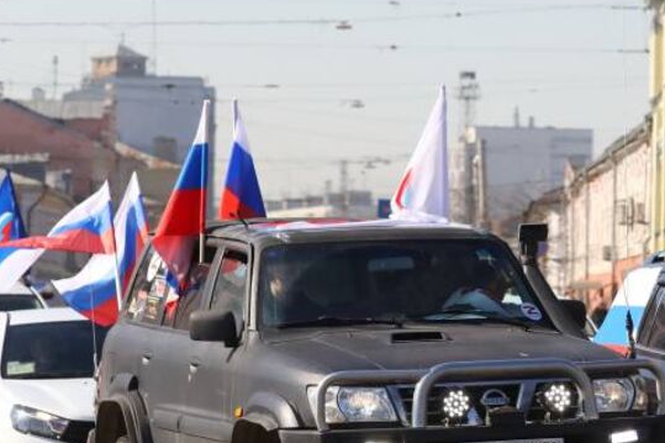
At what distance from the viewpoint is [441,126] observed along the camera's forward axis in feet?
74.4

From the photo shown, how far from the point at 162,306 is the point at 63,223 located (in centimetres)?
1001

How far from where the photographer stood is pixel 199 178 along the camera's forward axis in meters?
15.5

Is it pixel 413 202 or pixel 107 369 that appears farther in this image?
pixel 413 202

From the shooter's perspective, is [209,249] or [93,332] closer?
[209,249]

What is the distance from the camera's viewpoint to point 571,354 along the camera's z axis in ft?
39.3

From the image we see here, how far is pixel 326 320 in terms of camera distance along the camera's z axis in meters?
12.7

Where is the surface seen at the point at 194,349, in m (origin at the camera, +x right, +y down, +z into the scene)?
(-0.71, 0.66, 13.34)

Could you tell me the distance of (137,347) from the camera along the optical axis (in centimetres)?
1438

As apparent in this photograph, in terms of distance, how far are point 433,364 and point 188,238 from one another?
3223mm

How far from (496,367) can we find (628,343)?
11.7ft

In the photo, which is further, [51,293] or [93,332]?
[51,293]

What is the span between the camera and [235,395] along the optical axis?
1253 centimetres

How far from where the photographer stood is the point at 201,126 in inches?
622

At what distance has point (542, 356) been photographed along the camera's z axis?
11861 mm

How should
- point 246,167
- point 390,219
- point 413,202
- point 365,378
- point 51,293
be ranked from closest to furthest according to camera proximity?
point 365,378 → point 390,219 → point 246,167 → point 413,202 → point 51,293

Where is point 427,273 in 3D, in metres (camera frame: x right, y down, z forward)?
(0.48, 0.26, 13.00)

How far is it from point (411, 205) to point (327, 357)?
1036 cm

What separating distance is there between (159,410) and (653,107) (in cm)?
5838

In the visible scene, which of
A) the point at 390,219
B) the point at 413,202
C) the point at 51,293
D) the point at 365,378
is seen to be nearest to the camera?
the point at 365,378

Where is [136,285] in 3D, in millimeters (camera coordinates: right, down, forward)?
(-1142, 374, 15054)

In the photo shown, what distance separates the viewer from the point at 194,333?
1258 centimetres

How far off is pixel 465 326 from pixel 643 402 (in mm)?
1152
